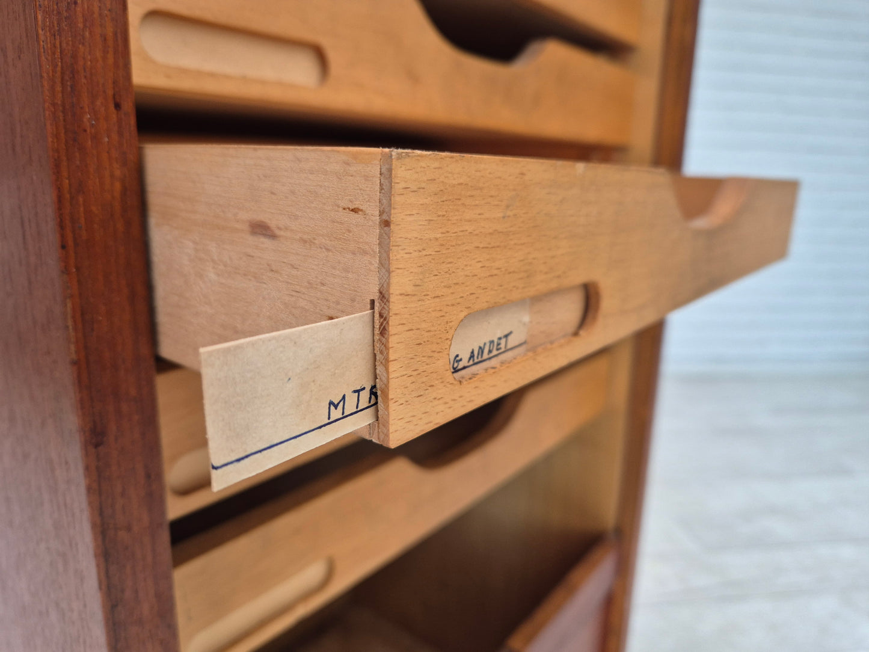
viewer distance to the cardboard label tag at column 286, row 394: 7.2 inches
